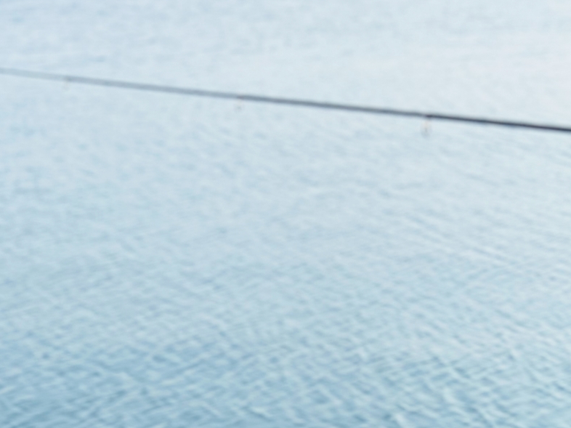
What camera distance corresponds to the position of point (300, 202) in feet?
31.6

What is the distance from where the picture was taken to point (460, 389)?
19.2ft

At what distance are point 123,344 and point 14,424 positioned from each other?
970 mm

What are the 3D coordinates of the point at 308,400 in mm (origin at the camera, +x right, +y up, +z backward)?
(108, -889, -5916)

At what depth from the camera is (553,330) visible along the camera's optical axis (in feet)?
21.2

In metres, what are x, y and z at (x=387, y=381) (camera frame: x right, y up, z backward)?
(0.50, -0.82, -6.06)

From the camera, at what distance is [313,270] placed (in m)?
7.92

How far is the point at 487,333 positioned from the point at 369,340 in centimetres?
64

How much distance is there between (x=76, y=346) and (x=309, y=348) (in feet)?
4.15

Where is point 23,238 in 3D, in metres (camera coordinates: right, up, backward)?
(-1.84, -0.18, -9.04)

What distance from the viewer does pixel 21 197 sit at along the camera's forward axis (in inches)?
407

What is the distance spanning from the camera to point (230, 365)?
6.39 metres

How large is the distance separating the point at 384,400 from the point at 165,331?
1.59m

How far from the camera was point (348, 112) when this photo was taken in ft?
44.3

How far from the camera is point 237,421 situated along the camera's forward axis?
5.73m

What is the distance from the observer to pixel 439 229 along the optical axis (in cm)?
858
